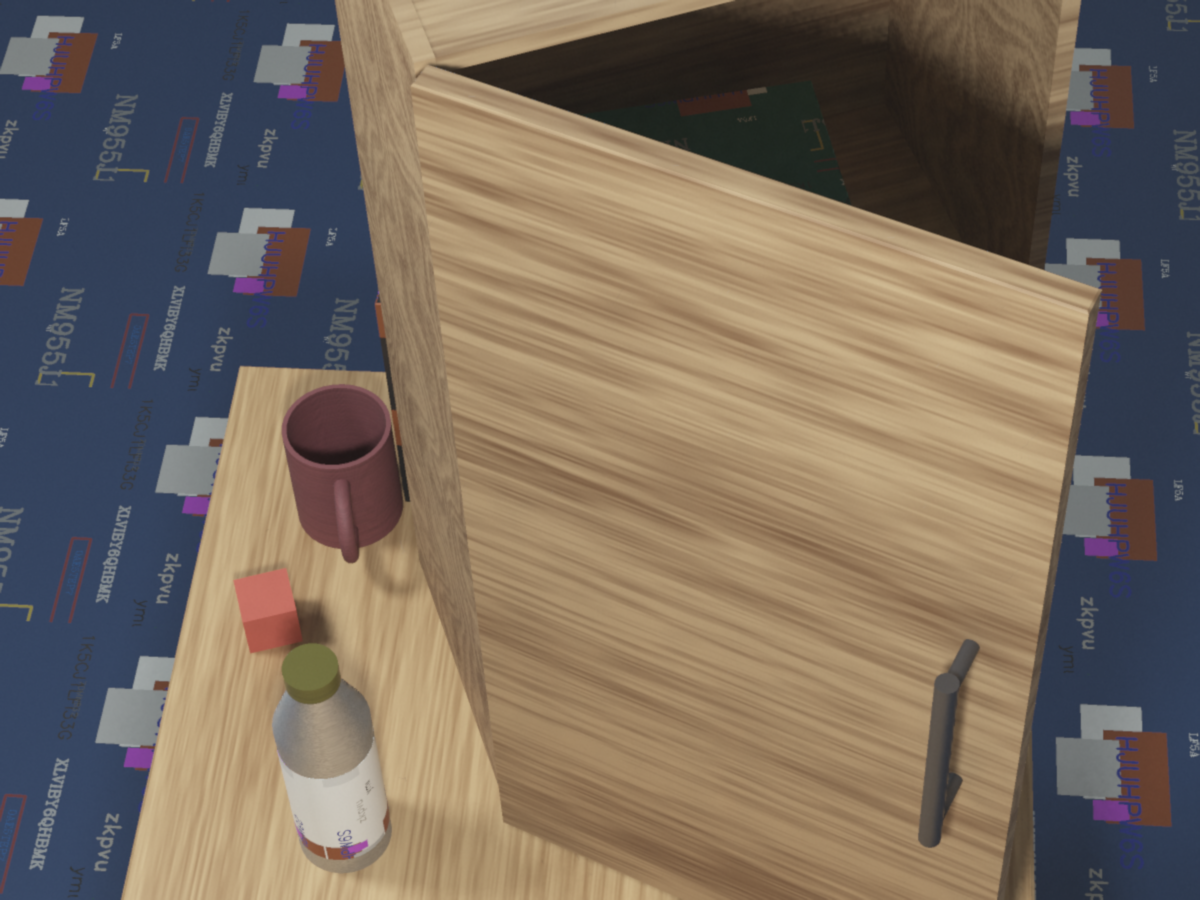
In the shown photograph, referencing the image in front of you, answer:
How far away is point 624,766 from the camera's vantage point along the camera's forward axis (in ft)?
4.676

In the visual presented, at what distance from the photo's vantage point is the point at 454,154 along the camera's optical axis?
1.112 meters

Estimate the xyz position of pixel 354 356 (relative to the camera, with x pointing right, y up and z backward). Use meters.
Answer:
(-0.247, 0.094, -2.704)

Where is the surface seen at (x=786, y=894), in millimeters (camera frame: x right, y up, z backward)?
(100, -239, -1444)

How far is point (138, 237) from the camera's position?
2.819 meters

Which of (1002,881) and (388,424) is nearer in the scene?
(1002,881)

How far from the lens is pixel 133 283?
2.778 m

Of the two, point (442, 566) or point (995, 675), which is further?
point (442, 566)

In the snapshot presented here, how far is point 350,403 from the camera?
1.660 m

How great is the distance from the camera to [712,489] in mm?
1200

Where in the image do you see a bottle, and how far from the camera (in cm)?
(330, 763), 143.9 cm

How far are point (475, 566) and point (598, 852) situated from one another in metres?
0.244

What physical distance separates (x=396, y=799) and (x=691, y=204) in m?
0.598

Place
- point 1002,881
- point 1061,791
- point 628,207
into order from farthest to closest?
point 1061,791
point 1002,881
point 628,207

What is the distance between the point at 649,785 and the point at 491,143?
455 mm

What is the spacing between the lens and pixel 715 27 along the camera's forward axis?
4.594 ft

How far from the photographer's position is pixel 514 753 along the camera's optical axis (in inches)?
58.01

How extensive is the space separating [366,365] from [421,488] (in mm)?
1176

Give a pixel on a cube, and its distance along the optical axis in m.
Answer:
(268, 610), 1.605 m
